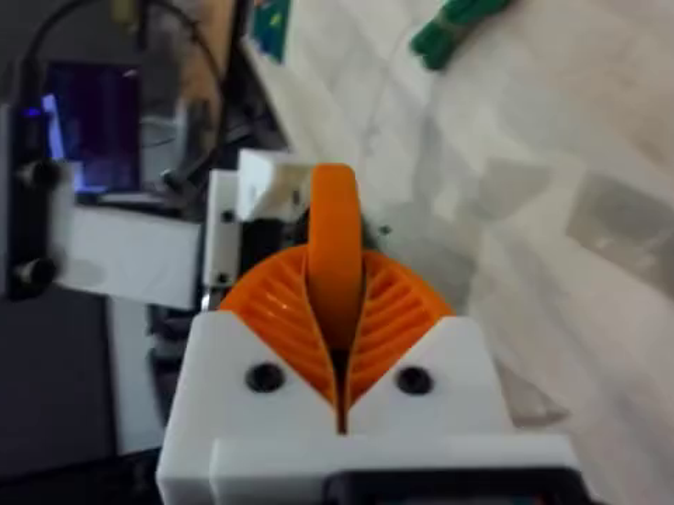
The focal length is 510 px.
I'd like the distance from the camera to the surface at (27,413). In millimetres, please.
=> It's roughly 2457 millimetres from the lens.
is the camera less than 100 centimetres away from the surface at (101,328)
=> nope
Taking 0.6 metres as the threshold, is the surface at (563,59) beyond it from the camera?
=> nope
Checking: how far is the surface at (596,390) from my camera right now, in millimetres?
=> The depth is 301 millimetres.
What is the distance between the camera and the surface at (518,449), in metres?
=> 0.114 metres or so.
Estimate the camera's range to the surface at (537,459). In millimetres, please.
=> I'd estimate 112 millimetres.
